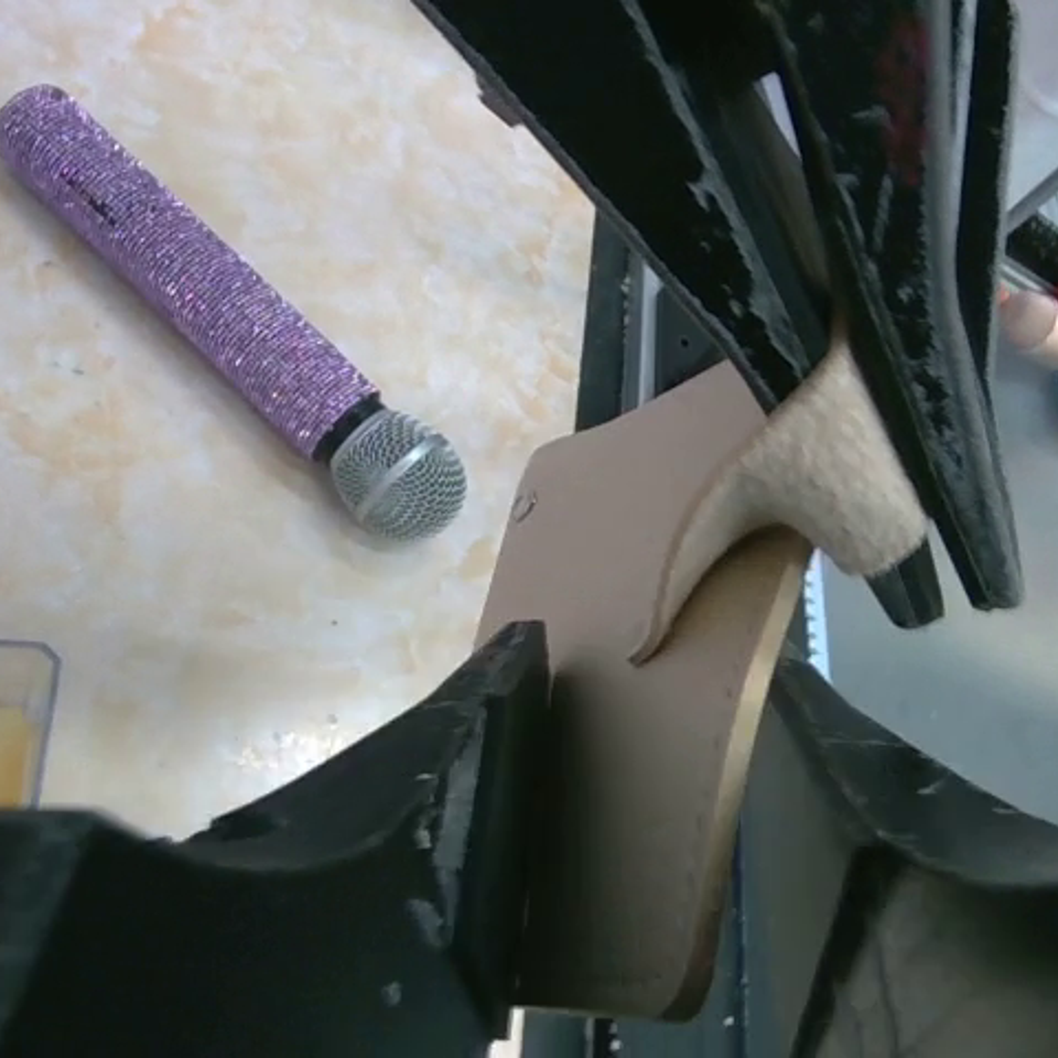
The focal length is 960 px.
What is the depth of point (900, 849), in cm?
6.7
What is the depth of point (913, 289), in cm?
8.9
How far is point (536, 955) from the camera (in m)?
0.12
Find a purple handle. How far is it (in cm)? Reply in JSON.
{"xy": [80, 170], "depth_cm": 38.0}
